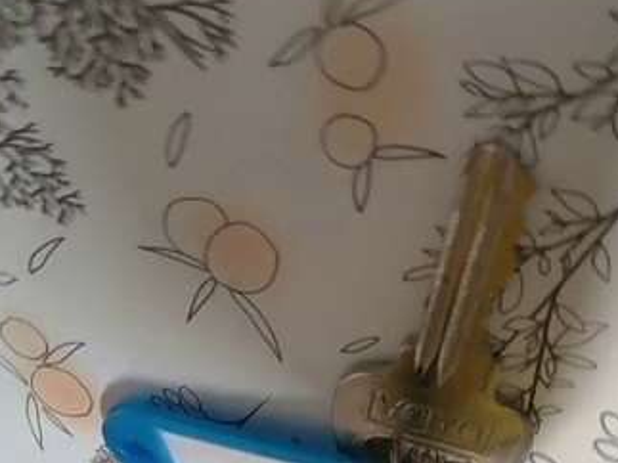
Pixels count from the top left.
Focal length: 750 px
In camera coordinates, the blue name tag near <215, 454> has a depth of 4.5 inches.
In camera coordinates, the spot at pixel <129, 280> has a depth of 3.9 inches.
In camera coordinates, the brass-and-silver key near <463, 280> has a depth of 3.1 inches.
